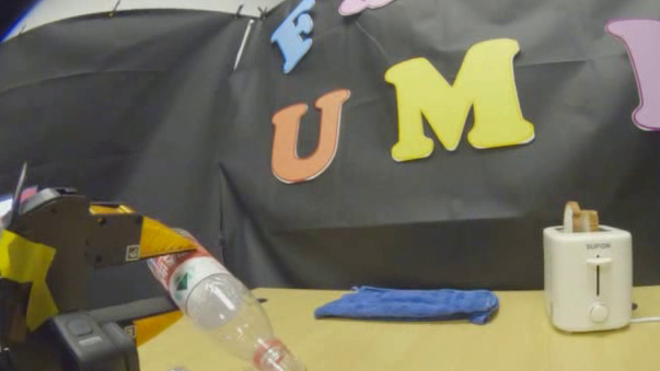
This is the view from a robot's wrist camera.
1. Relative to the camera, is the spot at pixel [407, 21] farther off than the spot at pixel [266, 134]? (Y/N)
N.
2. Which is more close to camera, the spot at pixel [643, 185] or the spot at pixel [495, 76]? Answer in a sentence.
The spot at pixel [643, 185] is closest.
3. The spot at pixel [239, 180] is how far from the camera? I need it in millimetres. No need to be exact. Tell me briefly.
Close to 1257 millimetres.
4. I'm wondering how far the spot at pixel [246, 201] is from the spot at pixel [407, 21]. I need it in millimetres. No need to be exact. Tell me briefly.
829 millimetres or so.
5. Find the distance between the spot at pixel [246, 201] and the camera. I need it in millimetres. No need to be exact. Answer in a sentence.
It's 1216 millimetres away.
